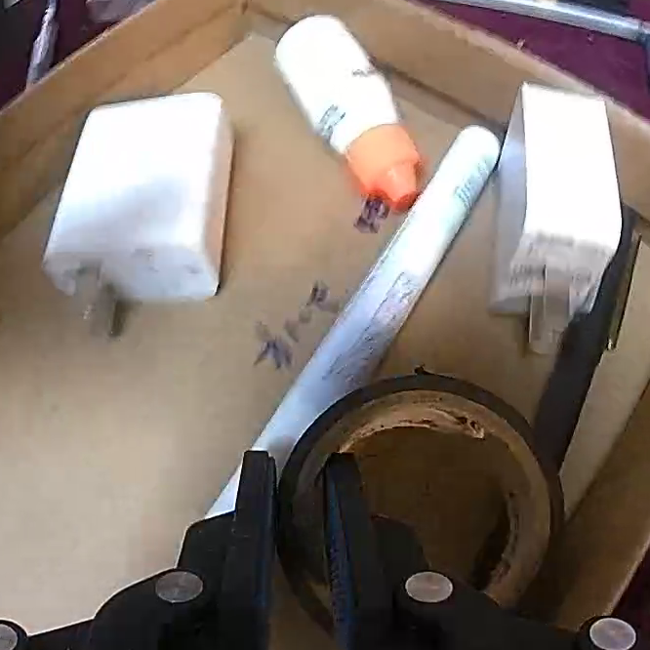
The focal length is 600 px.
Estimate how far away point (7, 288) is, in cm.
18.3
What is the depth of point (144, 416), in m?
0.16
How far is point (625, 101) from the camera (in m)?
0.20
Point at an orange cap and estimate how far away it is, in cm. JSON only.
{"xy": [383, 157], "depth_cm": 16.8}
